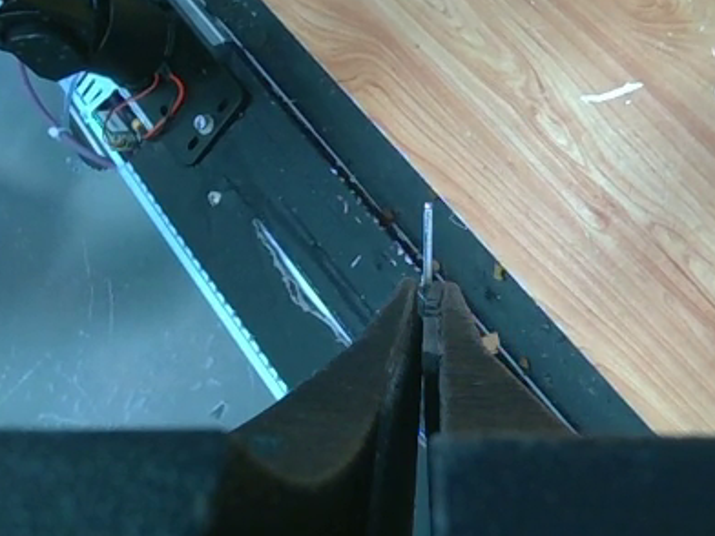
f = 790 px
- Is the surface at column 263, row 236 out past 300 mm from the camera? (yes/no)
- yes
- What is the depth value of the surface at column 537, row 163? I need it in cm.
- around 42.6 cm
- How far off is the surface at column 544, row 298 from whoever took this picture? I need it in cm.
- around 42.1 cm
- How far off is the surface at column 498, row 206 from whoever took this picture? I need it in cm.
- around 43.7 cm
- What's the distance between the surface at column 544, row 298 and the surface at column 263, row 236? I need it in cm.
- around 19.5 cm
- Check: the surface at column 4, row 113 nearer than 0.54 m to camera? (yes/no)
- no
